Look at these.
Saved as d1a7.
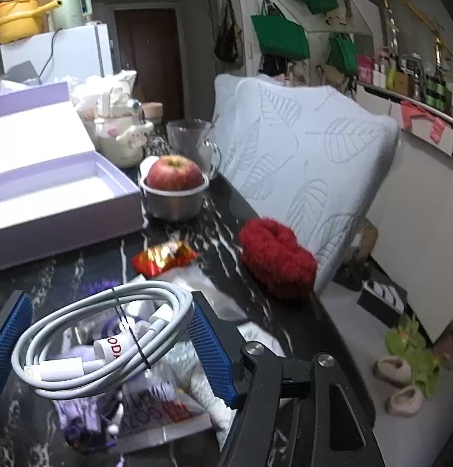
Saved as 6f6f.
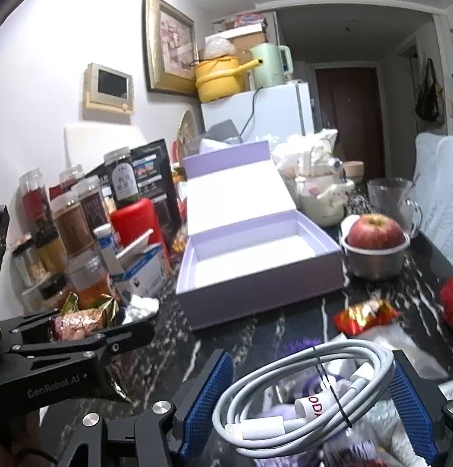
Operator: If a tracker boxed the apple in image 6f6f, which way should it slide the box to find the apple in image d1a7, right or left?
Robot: left
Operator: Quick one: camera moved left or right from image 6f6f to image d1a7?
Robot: right
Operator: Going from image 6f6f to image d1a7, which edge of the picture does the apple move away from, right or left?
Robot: right
